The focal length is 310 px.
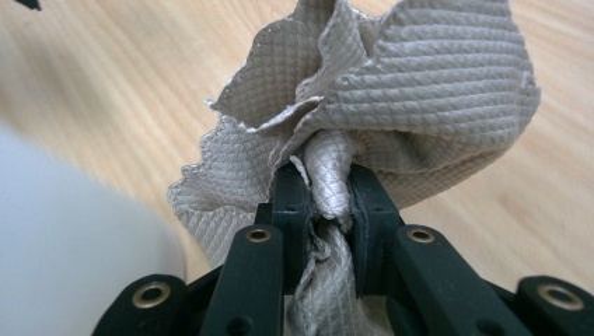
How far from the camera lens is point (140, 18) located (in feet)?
0.846

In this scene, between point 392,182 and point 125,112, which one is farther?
point 125,112

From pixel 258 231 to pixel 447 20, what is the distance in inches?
2.69

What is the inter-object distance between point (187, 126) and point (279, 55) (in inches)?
5.19

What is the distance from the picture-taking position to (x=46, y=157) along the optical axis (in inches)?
8.03

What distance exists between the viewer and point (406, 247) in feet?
0.213

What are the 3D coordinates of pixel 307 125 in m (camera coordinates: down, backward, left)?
(-0.012, -0.086, -0.003)

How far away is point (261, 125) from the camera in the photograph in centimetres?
9.8

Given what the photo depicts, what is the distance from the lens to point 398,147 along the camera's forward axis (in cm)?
9.0

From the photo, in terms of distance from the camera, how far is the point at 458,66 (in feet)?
0.244

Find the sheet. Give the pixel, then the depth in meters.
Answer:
[422, 91], 0.074 meters

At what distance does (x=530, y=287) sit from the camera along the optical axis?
0.055 meters

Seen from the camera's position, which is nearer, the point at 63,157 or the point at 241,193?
the point at 241,193

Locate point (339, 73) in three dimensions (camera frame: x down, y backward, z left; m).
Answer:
(-0.026, -0.083, -0.012)

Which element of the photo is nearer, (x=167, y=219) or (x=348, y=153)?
(x=348, y=153)

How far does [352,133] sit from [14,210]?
0.219 meters

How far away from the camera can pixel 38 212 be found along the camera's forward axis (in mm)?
186

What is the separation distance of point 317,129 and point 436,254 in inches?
1.75

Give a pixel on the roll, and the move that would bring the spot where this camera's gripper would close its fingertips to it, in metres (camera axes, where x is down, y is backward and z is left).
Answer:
[72, 245], offset (0.038, -0.062, 0.138)
